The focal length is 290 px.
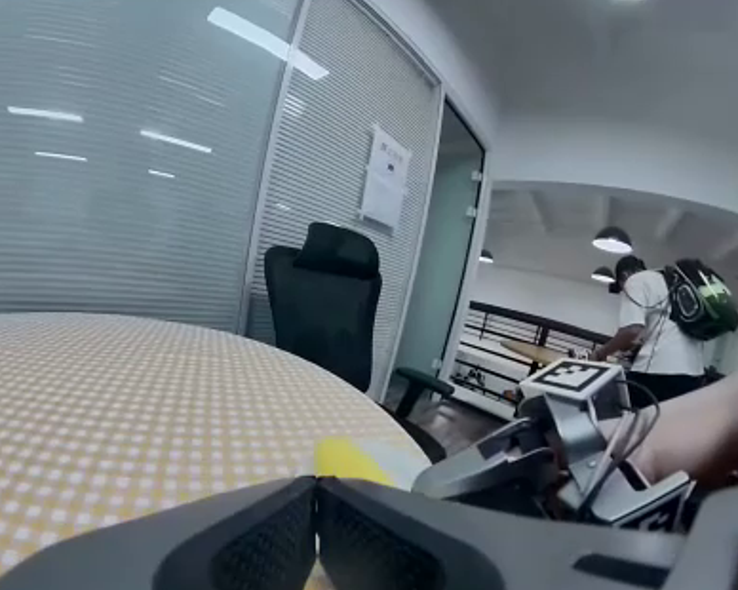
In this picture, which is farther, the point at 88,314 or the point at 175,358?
the point at 88,314

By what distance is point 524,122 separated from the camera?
2.47 meters

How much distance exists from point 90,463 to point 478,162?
2.96 meters

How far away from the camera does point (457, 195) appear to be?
8.288 ft

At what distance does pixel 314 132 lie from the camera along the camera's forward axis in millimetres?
1107

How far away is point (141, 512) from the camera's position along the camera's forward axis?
0.12 metres

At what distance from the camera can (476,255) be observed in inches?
100.77

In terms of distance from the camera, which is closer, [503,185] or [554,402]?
[554,402]

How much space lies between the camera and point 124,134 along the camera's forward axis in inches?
23.15

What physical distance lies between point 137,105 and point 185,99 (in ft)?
0.49

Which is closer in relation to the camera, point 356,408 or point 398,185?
point 356,408

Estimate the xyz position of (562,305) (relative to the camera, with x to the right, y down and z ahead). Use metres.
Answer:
(2.356, 0.068, 3.339)

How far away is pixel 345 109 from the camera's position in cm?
120.7

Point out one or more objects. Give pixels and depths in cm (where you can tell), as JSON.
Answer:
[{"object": "person", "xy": [653, 320]}, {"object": "glass partition", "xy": [75, 158]}, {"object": "corn", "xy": [350, 457], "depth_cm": 21.8}]

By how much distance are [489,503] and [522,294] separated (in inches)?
154.52

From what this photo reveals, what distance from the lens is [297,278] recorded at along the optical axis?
3.139ft

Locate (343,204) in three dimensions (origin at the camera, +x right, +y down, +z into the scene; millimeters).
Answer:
(-107, -409, 1292)

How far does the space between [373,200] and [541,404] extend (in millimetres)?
1342
